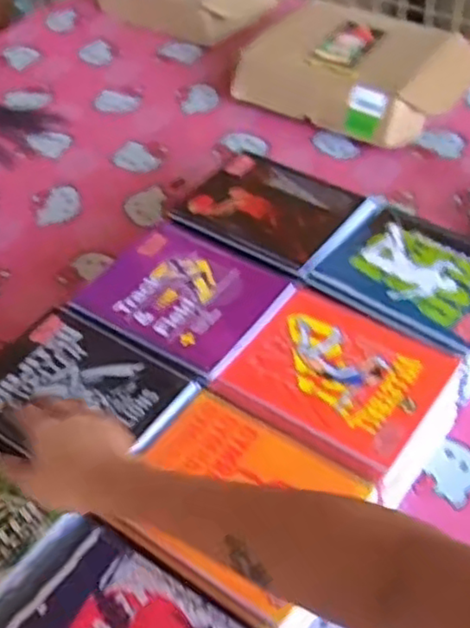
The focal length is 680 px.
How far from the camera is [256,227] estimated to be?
0.83 metres

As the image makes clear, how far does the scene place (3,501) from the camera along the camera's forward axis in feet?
2.01

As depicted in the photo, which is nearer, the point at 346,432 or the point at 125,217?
the point at 346,432

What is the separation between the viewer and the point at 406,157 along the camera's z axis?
3.330ft

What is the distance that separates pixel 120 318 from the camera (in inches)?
29.69

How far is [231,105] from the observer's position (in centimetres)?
116.0

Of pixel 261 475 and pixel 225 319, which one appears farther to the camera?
pixel 225 319

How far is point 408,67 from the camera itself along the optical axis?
1.19m

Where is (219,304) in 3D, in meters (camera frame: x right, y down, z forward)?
(-0.015, -0.008, 0.753)

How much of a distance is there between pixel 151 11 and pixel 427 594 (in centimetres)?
125.1

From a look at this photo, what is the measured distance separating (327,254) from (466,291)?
0.522 ft

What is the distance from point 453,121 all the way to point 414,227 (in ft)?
1.47

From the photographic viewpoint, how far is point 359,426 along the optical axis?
0.62 metres

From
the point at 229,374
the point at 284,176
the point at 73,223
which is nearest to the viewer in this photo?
the point at 229,374

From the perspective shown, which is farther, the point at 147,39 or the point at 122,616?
the point at 147,39

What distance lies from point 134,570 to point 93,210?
612 mm

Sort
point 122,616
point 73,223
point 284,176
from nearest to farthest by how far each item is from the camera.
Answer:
point 122,616
point 284,176
point 73,223

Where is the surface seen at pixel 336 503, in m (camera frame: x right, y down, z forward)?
(0.062, 0.115, 0.395)

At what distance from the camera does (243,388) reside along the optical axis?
2.207 feet

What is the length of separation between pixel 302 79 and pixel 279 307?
54.1cm

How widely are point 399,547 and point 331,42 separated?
93.5 centimetres

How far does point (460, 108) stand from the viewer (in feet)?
3.75

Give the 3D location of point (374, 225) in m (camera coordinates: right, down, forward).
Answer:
(0.169, -0.103, 0.818)
